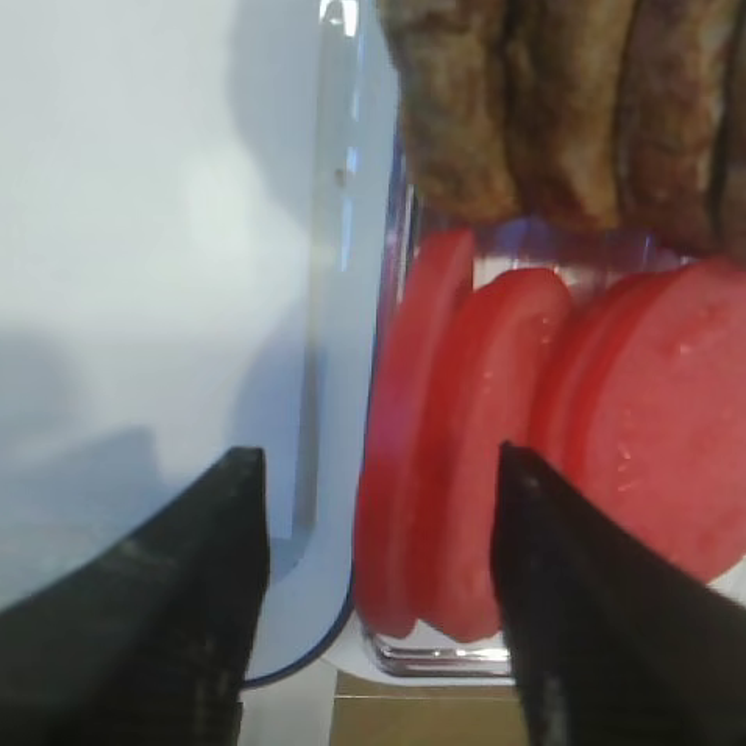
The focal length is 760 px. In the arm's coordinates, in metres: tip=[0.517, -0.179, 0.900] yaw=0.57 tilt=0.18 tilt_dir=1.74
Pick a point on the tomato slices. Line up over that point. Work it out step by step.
Tomato slices: pixel (615, 448)
Going straight down, the gripper lands at: (378, 485)
Offset right in the picture ≈ 0.053 m
Offset up in the picture ≈ -0.006 m (as if seen from straight overhead; perspective puts the point's pixel above the landing spot)
Picture right, in the arm's axes = (cos(yaw), sin(yaw)) = (cos(0.57), sin(0.57)) = (0.842, 0.540)
Picture up, in the arm's axes = (-sin(yaw), cos(yaw)) = (-0.540, 0.842)
Move = offset right × picture right + offset up × picture up = 0.053 × (0.842, 0.540) + (-0.006) × (-0.540, 0.842) = (0.048, 0.024) m
Goal = tip + move = (0.517, -0.179) + (0.048, 0.024) = (0.565, -0.155) m
Distance to move = √(0.048² + 0.024²) = 0.054 m
Lined up to begin with (within 0.02 m)? 0.054 ≥ 0.02, so no
